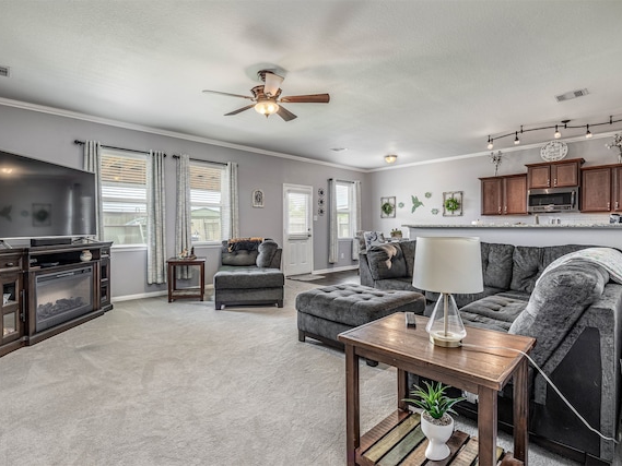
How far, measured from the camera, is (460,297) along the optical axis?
3536 millimetres

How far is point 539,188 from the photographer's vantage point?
6.18m

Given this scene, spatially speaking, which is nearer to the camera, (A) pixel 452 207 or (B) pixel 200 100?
(B) pixel 200 100

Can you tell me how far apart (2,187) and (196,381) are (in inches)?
106

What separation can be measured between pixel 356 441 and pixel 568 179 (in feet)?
21.1

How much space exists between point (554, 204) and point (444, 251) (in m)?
6.16

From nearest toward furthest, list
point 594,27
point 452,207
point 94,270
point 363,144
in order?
point 594,27 < point 94,270 < point 363,144 < point 452,207

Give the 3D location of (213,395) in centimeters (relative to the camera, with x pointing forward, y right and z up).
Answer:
(213, -64, -107)

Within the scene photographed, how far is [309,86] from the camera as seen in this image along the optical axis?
3.62 metres

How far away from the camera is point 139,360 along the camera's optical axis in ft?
8.76

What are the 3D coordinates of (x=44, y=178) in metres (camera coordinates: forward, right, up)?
(3.45, -2.88, 0.59)

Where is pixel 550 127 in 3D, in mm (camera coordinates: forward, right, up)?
(5254, 3736, 1657)

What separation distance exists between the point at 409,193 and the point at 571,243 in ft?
15.9

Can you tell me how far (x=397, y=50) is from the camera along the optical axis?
2.93m

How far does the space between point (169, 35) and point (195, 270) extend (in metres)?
3.68

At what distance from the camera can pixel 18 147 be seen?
3.93 m

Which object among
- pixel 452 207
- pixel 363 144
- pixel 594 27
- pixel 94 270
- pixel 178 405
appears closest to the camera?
pixel 178 405

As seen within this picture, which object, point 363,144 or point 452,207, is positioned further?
point 452,207

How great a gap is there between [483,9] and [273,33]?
5.07 ft

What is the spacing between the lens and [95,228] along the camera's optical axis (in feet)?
13.9

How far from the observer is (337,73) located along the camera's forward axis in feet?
10.9

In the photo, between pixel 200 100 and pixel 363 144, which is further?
pixel 363 144

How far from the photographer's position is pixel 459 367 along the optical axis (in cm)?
120
